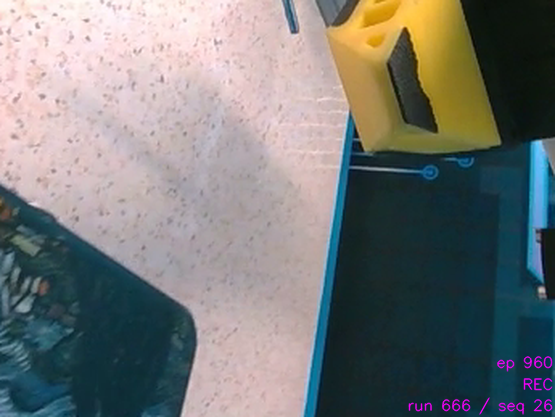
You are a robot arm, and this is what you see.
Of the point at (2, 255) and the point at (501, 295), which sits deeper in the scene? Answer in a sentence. Of the two, the point at (2, 255) and the point at (501, 295), the farther is the point at (501, 295).
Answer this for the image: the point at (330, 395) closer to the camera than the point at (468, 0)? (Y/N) N
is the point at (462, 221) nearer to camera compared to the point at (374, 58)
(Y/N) N
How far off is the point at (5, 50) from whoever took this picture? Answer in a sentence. The point at (5, 50) has a depth from the camera of 215 millimeters.
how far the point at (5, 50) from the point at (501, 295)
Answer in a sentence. The point at (5, 50) and the point at (501, 295) are 591 millimeters apart.
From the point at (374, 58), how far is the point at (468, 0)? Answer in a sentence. The distance from the point at (374, 58) to the point at (468, 0) is 59 millimeters.
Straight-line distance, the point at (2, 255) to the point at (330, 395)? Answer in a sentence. The distance from the point at (2, 255) to the point at (330, 395) is 621 millimeters.
